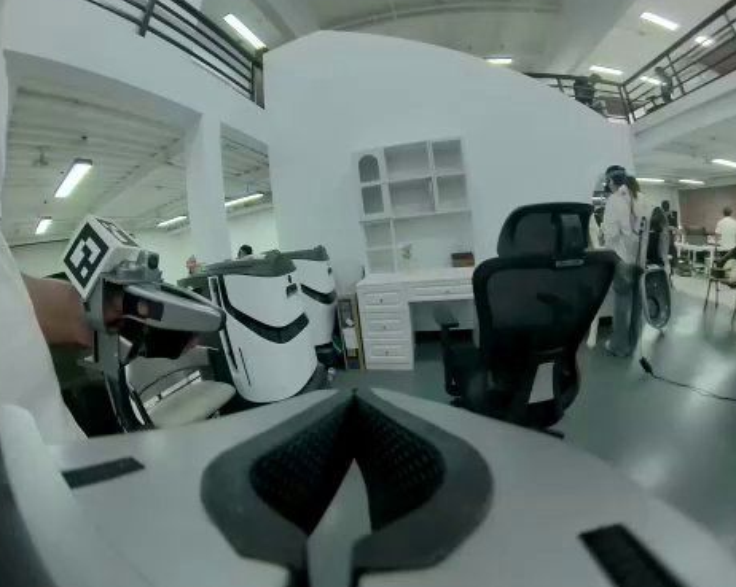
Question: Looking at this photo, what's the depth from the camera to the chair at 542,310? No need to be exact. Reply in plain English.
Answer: The depth at the chair at 542,310 is 0.7 meters.

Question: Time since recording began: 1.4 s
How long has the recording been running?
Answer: The recording has been running for 1.4 seconds.

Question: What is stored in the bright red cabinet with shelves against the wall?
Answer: The cabinet is white, not red.

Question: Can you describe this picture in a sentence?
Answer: It shows a large indoor workspace seen past a gripper, with an office chair, white furniture against a wall, big black-and-white machines and a few people in the background.

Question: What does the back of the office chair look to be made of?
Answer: Black mesh

